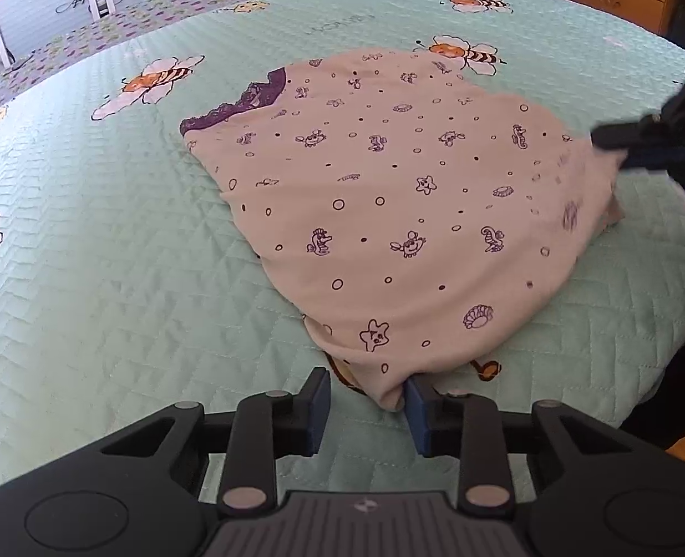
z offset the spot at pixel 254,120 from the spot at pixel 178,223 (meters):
0.041
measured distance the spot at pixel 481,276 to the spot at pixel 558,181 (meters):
0.089
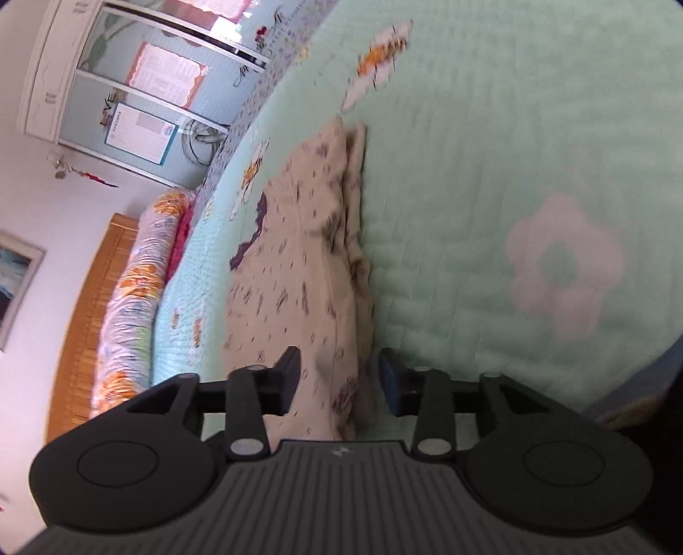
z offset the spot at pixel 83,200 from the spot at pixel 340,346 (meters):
1.605
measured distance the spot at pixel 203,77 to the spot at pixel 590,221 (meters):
2.656
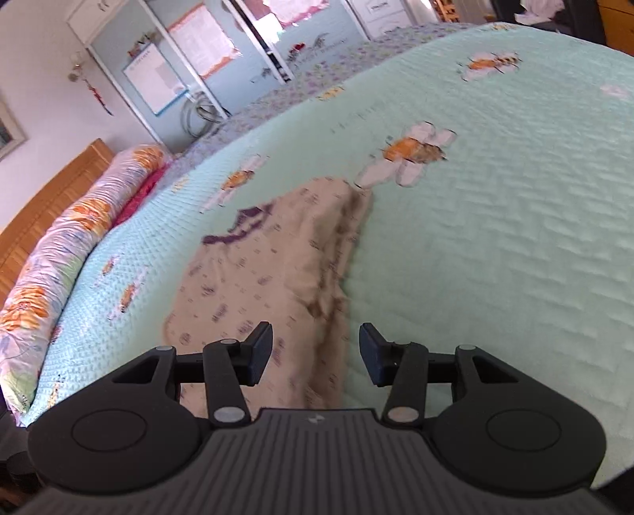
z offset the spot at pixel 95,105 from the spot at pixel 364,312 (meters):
1.450
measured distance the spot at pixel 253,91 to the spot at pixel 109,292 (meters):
2.157
